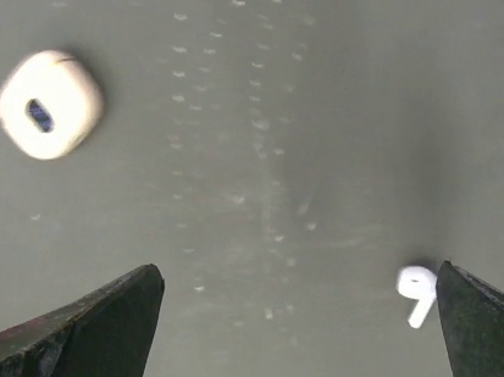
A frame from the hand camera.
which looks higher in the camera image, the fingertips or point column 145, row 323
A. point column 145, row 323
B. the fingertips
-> B
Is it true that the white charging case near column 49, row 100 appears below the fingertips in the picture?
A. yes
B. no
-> B
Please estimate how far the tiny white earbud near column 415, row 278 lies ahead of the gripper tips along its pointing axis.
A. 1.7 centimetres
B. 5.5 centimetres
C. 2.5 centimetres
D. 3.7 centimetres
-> D
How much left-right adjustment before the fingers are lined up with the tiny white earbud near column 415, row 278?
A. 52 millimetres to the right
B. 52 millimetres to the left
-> A
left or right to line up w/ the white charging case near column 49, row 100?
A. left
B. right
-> A
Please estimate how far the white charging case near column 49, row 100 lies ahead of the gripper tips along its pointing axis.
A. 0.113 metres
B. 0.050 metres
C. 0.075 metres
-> A
